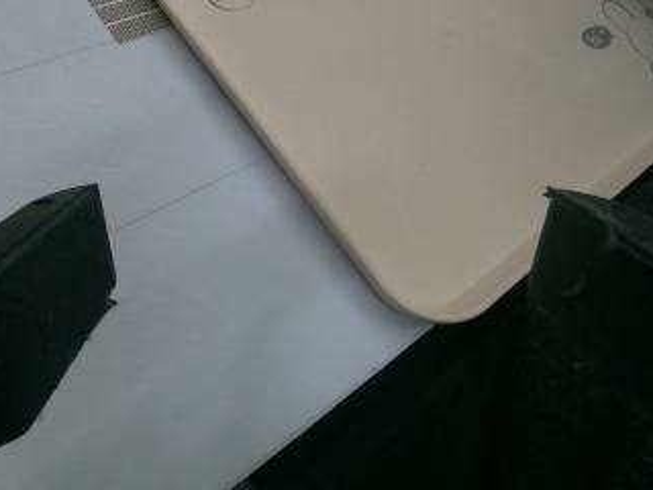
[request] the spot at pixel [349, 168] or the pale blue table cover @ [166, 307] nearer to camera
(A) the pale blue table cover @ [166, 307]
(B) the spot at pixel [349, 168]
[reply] A
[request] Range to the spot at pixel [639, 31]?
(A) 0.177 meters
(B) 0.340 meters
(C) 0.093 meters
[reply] B
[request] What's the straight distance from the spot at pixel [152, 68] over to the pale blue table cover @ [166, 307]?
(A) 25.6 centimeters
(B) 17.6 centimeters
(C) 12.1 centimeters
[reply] C
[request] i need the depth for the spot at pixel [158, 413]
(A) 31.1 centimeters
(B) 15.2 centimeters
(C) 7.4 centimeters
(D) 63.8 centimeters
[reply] B
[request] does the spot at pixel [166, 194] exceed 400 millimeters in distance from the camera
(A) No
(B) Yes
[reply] A
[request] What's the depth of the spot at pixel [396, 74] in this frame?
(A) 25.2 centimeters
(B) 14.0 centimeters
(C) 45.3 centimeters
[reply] A
